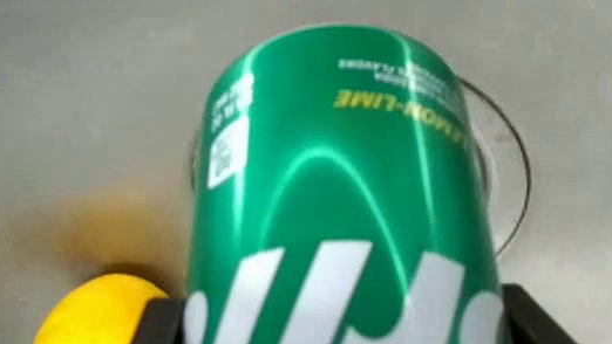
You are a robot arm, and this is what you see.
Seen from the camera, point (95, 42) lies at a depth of 256mm.
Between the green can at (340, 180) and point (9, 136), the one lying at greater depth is point (9, 136).
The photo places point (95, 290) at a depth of 295mm.
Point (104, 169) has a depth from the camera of 287mm.
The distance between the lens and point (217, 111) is 166mm.
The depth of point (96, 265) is 317mm.
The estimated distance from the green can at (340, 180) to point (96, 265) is 202mm.
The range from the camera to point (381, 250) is 128mm.
